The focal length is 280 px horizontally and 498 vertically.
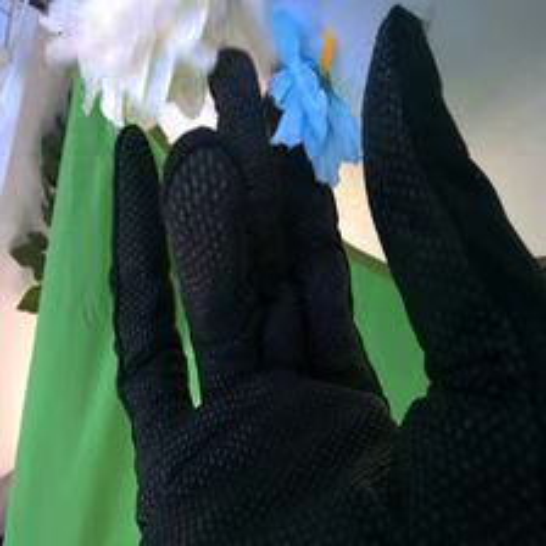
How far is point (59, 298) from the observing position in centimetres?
72.4

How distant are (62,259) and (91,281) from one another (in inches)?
3.69

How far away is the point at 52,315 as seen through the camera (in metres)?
0.73

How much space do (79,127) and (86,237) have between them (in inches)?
6.33

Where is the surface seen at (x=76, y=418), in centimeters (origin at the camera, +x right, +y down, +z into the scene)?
(-51.8, 21.6, 71.1)

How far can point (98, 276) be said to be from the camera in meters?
0.70

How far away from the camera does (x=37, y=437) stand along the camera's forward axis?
733mm

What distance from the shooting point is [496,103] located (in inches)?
4.95

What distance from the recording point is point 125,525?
0.64m

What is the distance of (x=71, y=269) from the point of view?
28.26 inches

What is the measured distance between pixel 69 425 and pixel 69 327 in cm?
14.3

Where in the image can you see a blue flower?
(310, 103)

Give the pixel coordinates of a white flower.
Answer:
(135, 54)

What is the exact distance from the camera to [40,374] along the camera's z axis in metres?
0.73

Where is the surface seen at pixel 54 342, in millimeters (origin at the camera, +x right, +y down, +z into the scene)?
(-587, 107, 726)
